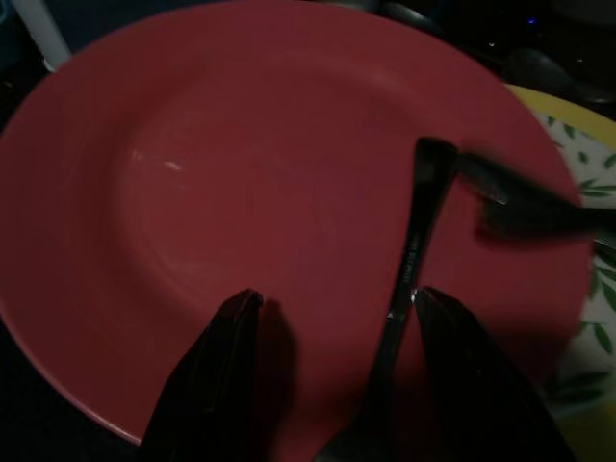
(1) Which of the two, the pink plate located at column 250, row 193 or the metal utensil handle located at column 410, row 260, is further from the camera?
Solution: The pink plate.
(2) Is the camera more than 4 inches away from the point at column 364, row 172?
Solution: Yes.
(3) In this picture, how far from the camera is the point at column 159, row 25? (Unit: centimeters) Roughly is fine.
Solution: 17 centimeters.
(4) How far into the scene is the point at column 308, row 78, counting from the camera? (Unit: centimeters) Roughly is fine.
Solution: 19 centimeters.
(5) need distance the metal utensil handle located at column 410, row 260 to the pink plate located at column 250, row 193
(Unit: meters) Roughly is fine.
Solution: 0.07 meters.
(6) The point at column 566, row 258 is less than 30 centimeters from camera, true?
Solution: Yes.
